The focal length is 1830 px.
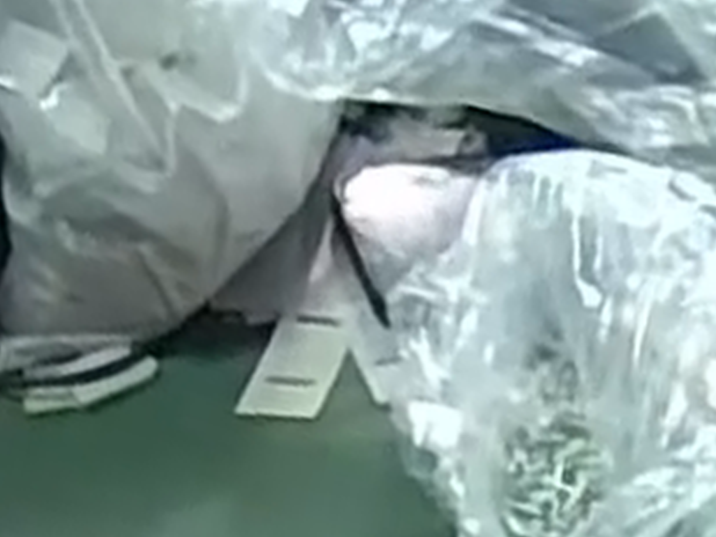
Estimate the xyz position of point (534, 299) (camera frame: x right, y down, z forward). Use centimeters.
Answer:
(5.2, 0.9, 53.5)

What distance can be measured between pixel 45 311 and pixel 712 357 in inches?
8.08

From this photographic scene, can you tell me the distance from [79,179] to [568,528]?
17.8 centimetres

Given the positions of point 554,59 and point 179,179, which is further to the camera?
point 554,59

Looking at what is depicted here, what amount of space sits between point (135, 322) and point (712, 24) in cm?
24.7

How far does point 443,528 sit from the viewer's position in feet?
1.604

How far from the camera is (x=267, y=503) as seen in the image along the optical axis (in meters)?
0.517

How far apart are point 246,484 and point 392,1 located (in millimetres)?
163

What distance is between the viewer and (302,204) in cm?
59.8

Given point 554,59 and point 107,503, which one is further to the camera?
point 554,59

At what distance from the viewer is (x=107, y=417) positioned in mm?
549

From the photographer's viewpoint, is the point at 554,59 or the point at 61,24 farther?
the point at 554,59

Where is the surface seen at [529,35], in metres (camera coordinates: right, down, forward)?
(0.056, -0.076, 0.602)

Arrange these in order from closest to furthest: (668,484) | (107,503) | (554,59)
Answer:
(668,484)
(107,503)
(554,59)

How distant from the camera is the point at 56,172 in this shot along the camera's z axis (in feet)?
1.805

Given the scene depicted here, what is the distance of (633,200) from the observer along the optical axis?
0.513m

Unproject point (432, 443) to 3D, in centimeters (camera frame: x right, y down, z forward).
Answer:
(2.0, 4.8, 50.2)

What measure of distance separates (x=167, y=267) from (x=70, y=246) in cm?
3.0

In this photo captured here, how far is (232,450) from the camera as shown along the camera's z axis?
53.6 cm

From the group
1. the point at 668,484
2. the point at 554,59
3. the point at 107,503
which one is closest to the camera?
the point at 668,484

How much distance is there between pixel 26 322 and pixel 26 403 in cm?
2.6

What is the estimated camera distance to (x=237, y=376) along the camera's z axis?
0.556m

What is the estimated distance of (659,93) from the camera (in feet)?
2.027
